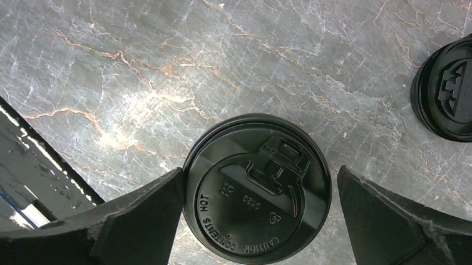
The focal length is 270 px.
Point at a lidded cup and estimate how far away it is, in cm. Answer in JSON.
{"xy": [256, 187], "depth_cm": 14.6}
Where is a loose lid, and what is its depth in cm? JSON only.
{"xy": [466, 87], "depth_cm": 24.5}
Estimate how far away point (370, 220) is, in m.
0.105
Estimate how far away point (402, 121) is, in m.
0.267
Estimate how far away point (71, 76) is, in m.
0.252
